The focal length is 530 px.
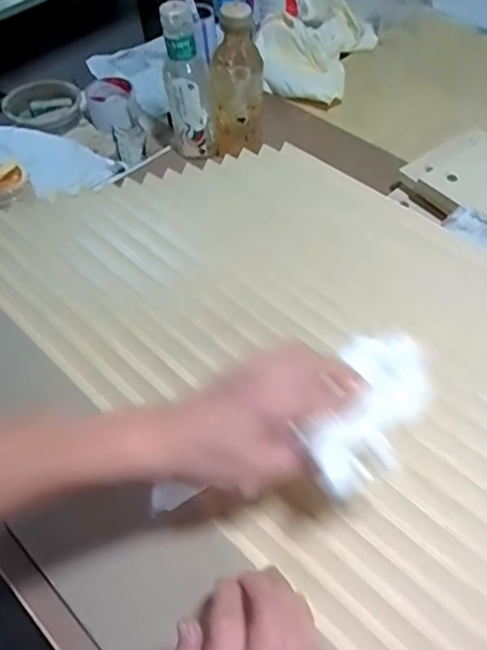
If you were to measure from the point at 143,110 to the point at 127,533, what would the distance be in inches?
30.11

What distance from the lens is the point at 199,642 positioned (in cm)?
31.2

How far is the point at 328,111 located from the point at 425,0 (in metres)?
0.41

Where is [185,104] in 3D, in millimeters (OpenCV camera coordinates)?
(-81, -309, 767)

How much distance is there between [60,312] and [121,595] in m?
0.28

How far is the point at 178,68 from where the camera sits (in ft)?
2.43

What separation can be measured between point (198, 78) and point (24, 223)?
335 millimetres

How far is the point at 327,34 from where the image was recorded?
98.1 centimetres

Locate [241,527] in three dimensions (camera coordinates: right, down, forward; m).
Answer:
(-0.002, 0.150, 0.383)

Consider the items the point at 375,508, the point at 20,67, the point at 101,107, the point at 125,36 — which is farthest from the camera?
the point at 125,36

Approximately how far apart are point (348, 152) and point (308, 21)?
1.143ft

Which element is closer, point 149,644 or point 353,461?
point 353,461

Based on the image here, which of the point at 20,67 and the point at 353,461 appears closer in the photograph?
the point at 353,461

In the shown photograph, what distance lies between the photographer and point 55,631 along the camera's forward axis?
18.06 inches

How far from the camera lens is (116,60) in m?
1.06

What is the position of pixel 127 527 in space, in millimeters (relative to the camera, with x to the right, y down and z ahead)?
(-94, 165, 427)

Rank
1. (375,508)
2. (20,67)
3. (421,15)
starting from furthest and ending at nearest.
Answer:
1. (20,67)
2. (421,15)
3. (375,508)

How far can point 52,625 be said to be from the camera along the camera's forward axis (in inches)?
18.16

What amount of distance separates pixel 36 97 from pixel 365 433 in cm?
87.5

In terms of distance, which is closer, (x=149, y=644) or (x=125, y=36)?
(x=149, y=644)

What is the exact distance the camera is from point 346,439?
0.32m

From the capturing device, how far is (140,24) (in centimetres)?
188.0

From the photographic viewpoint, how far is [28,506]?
317mm
